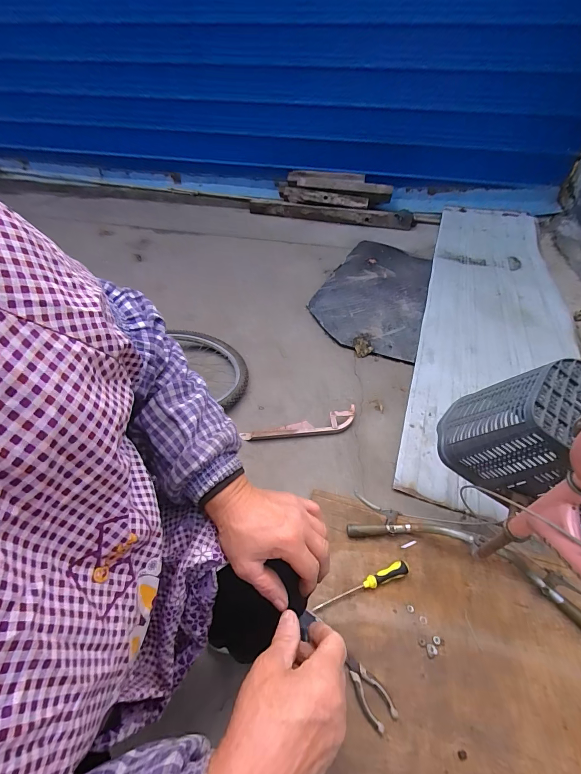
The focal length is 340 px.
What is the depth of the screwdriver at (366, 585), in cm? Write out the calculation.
Edges: (312, 612), (407, 564)
Physical span parallel to the image plane: about 24.7 cm
Span in pixels = sqrt((407 - 312)^2 + (612 - 564)^2) = 106 px
Distance from the camera = focal length * physical span / span in pixels = 340 * 24.7 / 106 = 79.2 cm
